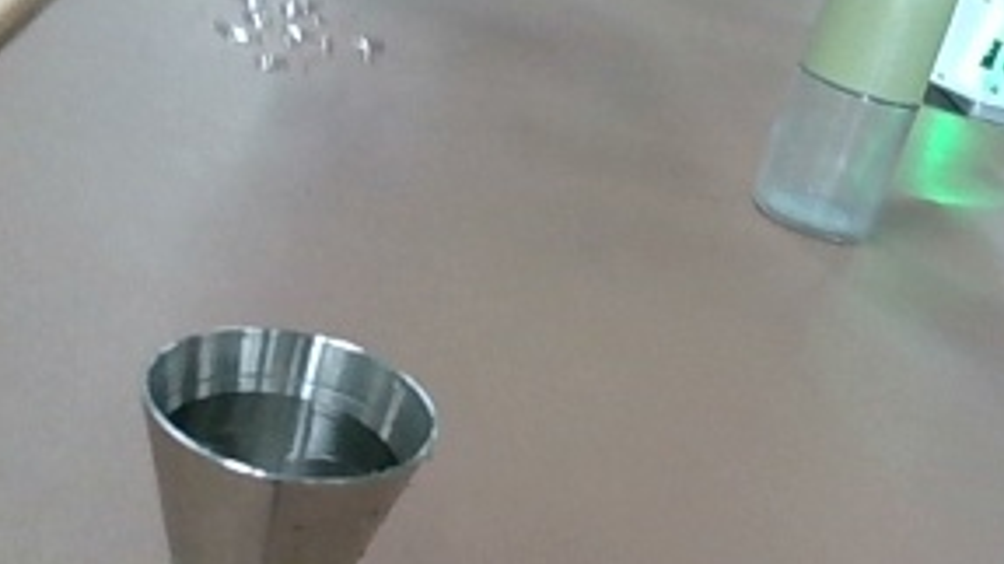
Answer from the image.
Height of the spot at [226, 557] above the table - 3.7 in.
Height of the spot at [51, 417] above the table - 0.0 in.
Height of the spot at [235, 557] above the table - 3.7 in.
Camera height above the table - 8.9 in.
